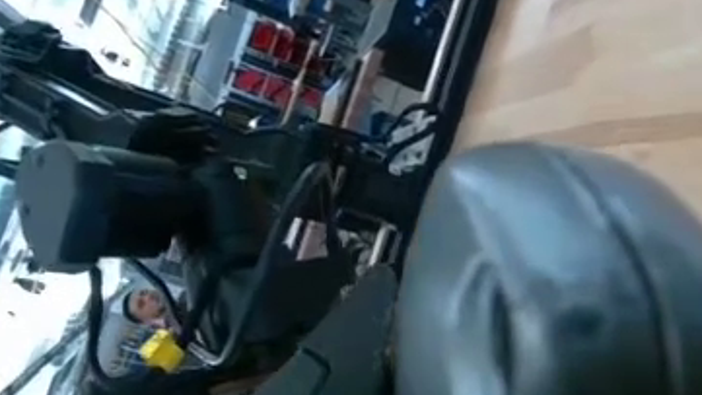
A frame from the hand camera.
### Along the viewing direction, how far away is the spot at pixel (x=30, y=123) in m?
0.506

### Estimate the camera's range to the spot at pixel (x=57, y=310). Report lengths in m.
3.904

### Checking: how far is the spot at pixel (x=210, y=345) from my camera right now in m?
0.362

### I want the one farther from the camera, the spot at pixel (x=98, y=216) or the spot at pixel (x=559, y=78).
spot at pixel (x=559, y=78)

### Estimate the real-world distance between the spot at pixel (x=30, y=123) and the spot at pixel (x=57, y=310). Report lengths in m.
3.785

